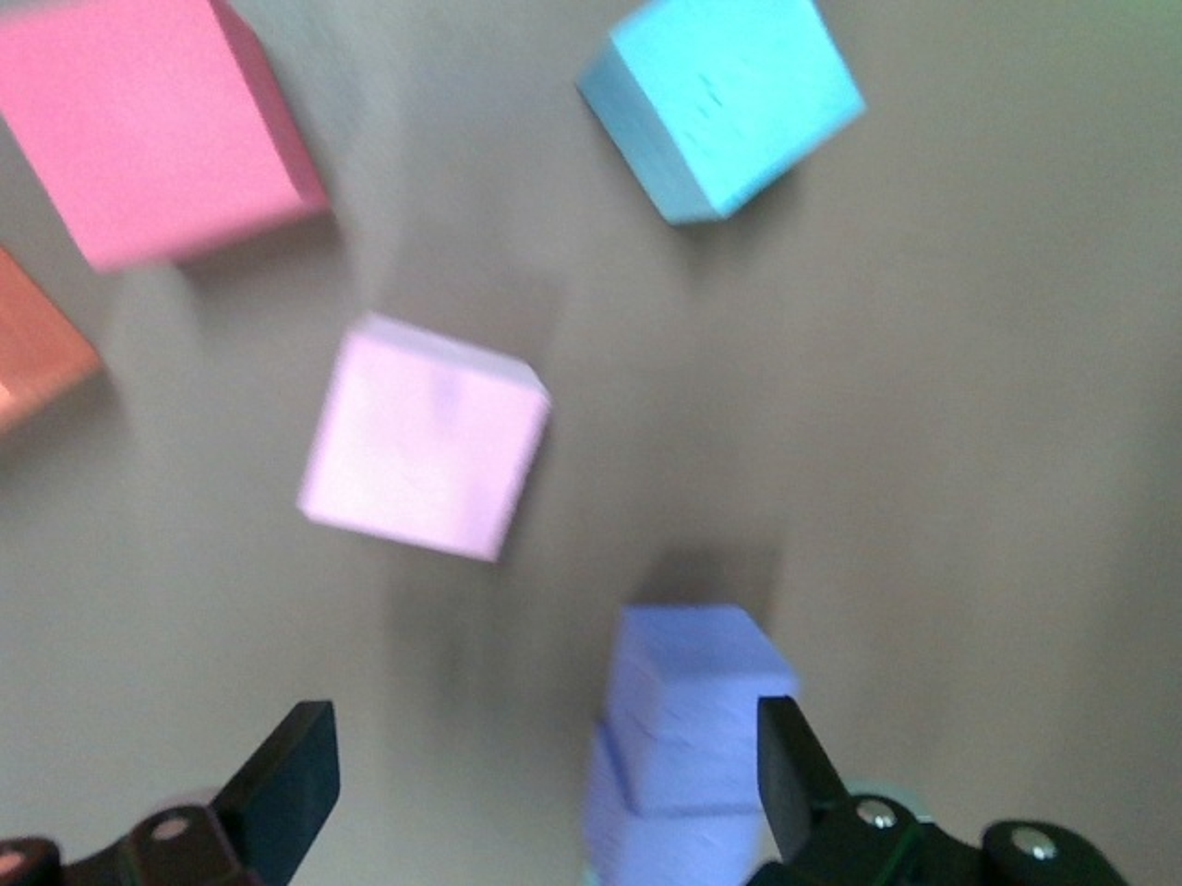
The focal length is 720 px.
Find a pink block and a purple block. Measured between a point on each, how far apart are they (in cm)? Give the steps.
Pink block: pixel (433, 419), depth ≈ 22.3 cm
Purple block: pixel (695, 665), depth ≈ 27.9 cm
Gap in the image plane ≈ 13.0 cm
Depth gap = 27.9 - 22.3 = 5.6 cm
Straight-line distance = √(gap in the image plane² + depth gap²) = √(13.0² + 5.6²) = 14.2 cm
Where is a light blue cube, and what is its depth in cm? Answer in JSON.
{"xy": [711, 93], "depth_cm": 21.2}
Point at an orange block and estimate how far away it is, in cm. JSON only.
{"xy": [47, 355], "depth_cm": 22.5}
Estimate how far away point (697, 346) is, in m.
0.30
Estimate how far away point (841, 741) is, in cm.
37.3
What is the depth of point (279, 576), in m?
0.29
